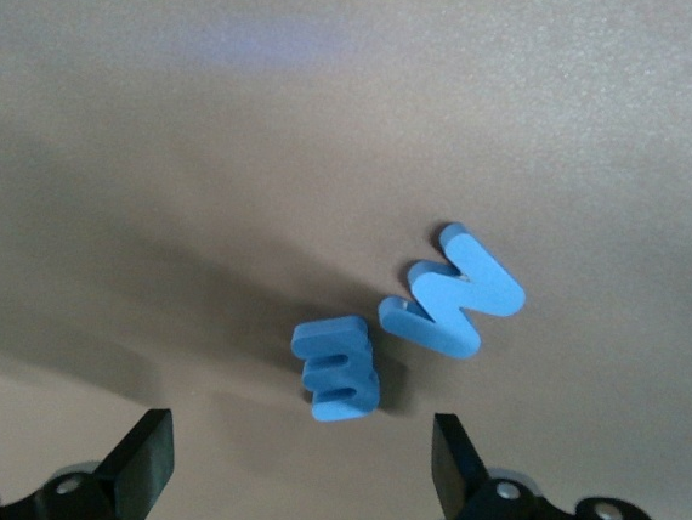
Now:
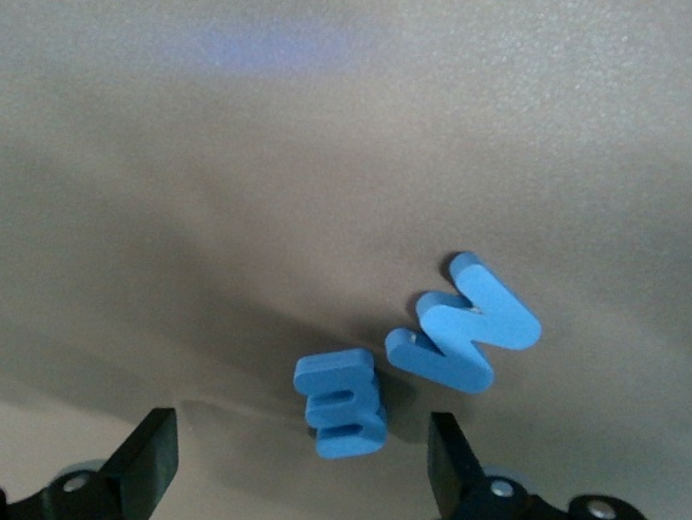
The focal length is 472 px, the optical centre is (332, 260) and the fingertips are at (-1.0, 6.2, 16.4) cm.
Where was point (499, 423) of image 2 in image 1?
[486, 391]
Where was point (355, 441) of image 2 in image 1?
[349, 405]
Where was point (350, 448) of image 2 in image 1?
[344, 412]
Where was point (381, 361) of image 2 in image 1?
[375, 327]
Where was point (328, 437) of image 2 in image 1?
[323, 401]
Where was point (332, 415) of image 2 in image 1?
[327, 379]
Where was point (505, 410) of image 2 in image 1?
[491, 377]
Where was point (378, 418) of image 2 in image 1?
[371, 382]
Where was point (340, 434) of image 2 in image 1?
[335, 397]
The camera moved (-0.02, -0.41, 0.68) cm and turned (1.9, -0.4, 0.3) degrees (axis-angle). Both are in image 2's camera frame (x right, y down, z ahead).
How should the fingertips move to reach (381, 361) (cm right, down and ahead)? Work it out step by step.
Match in image 1: (375, 327)
Lens distortion: small
Corrected for the turn = (375, 327) rotated by (-1.9, 0.4, -0.3) degrees = (379, 343)
Parallax in y = 343 - 361 = -18 px
Pixels from centre = 343 - 260 = 83 px
Depth = (focal length * move down - pixels from centre * move ahead) / parallax = (472 * (-0.41) - 83 * 0.68) / (-18) = (-193.52 - 56.44) / (-18) = -249.96 / (-18) = 13.9 cm
Right of the camera = (x - centre x) * depth / focal length = (381 - 332) * 13.9 / 472 = 1.4 cm
Down from the camera = (y - centre y) * depth / focal length = (361 - 260) * 13.9 / 472 = 3.0 cm
From the fingertips = (right, down, depth) - fingertips = (1.4, 3.0, 13.9) - (-1.0, 6.2, 16.4) = (2.4, -3.2, -2.5) cm
Between the fingers? no
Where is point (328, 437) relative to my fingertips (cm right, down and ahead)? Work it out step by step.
Match in image 1: (323, 401)
Lens distortion: small
Corrected for the turn = (323, 401) rotated by (-1.9, 0.4, -0.3) degrees = (327, 418)
Parallax in y = 418 - 437 = -19 px
Pixels from centre = 418 - 260 = 158 px
Depth = (focal length * move down - pixels from centre * move ahead) / parallax = (472 * (-0.41) - 158 * 0.68) / (-19) = (-193.52 - 107.44) / (-19) = -300.96 / (-19) = 15.8 cm
Right of the camera = (x - centre x) * depth / focal length = (328 - 332) * 15.8 / 472 = -0.1 cm
Down from the camera = (y - centre y) * depth / focal length = (437 - 260) * 15.8 / 472 = 5.9 cm
From the fingertips = (right, down, depth) - fingertips = (-0.1, 5.9, 15.8) - (-1.0, 6.2, 16.4) = (0.9, -0.3, -0.6) cm
Between the fingers? yes
